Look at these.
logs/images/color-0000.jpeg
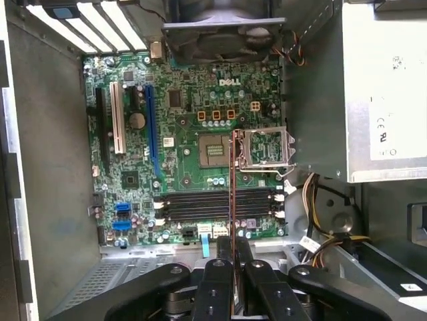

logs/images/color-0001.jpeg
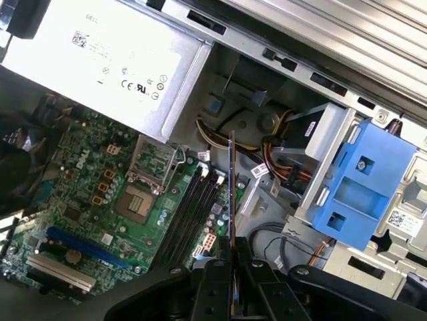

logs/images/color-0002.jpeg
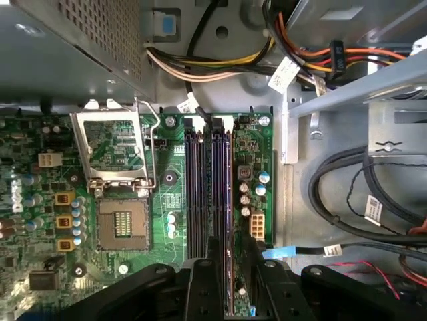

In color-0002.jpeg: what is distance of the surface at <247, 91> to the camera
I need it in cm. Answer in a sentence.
By my estimate, the surface at <247, 91> is 21.3 cm from the camera.
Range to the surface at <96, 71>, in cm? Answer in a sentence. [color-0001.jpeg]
The distance from the camera to the surface at <96, 71> is 18.5 cm.
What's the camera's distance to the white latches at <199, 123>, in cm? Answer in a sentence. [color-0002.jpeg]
Looking through the camera, the white latches at <199, 123> are about 18.8 cm away.
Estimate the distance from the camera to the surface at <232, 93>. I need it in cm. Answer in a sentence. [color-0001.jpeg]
The camera is separated from the surface at <232, 93> by 19.0 cm.
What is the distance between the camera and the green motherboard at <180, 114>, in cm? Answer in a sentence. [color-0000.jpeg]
Measured from the camera, the green motherboard at <180, 114> is 33.3 cm away.
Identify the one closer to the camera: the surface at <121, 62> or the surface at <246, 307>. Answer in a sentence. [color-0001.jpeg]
Between the surface at <121, 62> and the surface at <246, 307>, the lens is nearest to the surface at <246, 307>.
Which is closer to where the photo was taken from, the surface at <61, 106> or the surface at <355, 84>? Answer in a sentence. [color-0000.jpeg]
Depth-wise, of the surface at <61, 106> and the surface at <355, 84>, the nearer is the surface at <355, 84>.
